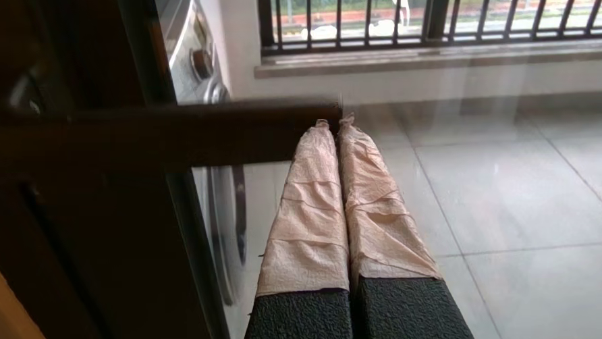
1. Depth of the spot at (x=535, y=149) from the viewer?
[a] 3.5 ft
[b] 6.3 ft
[c] 11.3 ft
b
2. How far is the spot at (x=585, y=327) from the spot at (x=378, y=119)?
[a] 2.0 ft
[b] 1.1 ft
[c] 3.6 ft
[d] 0.6 ft
c
3. Which object lies further away from the lens, the spot at (x=585, y=327) or the spot at (x=421, y=165)?
[a] the spot at (x=585, y=327)
[b] the spot at (x=421, y=165)
b
